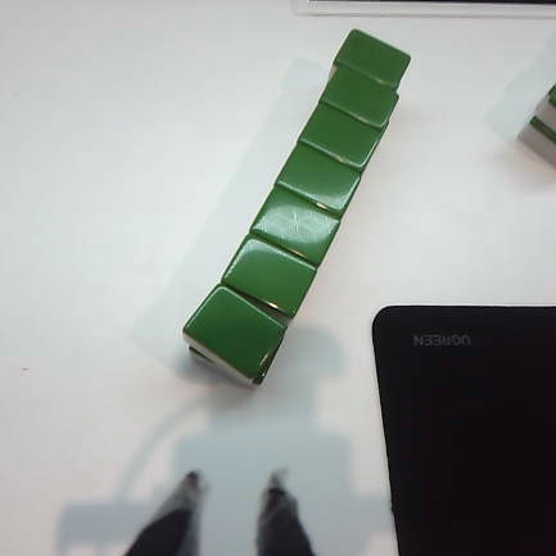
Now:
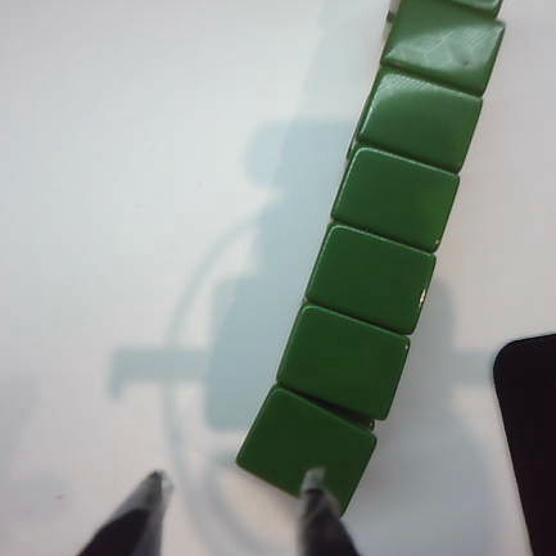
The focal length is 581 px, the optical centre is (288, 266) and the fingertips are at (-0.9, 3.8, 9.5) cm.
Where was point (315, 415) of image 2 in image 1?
[245, 307]
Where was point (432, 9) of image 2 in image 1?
[354, 78]
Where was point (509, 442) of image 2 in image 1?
[378, 376]
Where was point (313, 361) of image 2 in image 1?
[249, 271]
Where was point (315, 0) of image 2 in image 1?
[277, 71]
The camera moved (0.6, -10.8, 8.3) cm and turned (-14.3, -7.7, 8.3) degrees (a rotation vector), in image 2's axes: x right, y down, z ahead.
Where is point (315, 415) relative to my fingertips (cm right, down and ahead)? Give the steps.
In image 1: (245, 307)
Lens distortion: small
With the camera's turn undone = (245, 307) rotated by (14.3, 7.7, -8.3) degrees = (319, 161)
Parallax in y = 161 - 415 = -254 px
Pixels from centre = 161 - 266 = -105 px
Depth = (focal length * move down - pixels from centre * move ahead) / parallax = (581 * (-10.8) - (-105) * 8.3) / (-254) = (-6274.8 - (-871.5)) / (-254) = -5403.3 / (-254) = 21.3 cm
Right of the camera = (x - centre x) * depth / focal length = (315 - 288) * 21.3 / 581 = 1.0 cm
Down from the camera = (y - centre y) * depth / focal length = (415 - 266) * 21.3 / 581 = 5.5 cm
From the fingertips = (right, down, depth) - fingertips = (1.0, 5.5, 21.3) - (-0.9, 3.8, 9.5) = (1.9, 1.7, 11.8) cm
Would closing now pinch that exact spot? no
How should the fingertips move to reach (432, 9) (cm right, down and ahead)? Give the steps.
In image 1: (354, 78)
Lens distortion: small
With the camera's turn undone = (354, 78) rotated by (14.3, 7.7, -8.3) degrees = (405, -122)
Parallax in y = -122 - 9 = -131 px
Pixels from centre = -122 - 266 = -388 px
Depth = (focal length * move down - pixels from centre * move ahead) / parallax = (581 * (-10.8) - (-388) * 8.3) / (-131) = (-6274.8 - (-3220.4)) / (-131) = -3054.4 / (-131) = 23.3 cm
Right of the camera = (x - centre x) * depth / focal length = (432 - 288) * 23.3 / 581 = 5.8 cm
Down from the camera = (y - centre y) * depth / focal length = (9 - 266) * 23.3 / 581 = -10.3 cm
From the fingertips = (right, down, depth) - fingertips = (5.8, -10.3, 23.3) - (-0.9, 3.8, 9.5) = (6.7, -14.1, 13.8) cm
Would closing now pinch that exact spot? no
